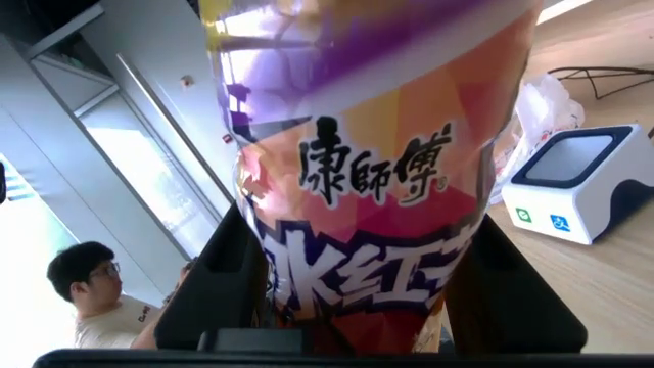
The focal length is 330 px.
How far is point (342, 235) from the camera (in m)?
0.07
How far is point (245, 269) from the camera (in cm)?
8.2
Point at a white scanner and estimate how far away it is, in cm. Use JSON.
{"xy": [582, 194], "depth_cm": 31.0}
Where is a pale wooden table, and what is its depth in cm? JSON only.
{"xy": [623, 276], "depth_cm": 27.9}
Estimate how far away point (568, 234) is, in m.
0.33
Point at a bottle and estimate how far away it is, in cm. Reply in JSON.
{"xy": [378, 153], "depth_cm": 5.8}
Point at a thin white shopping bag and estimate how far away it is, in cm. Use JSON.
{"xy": [536, 102], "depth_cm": 51.1}
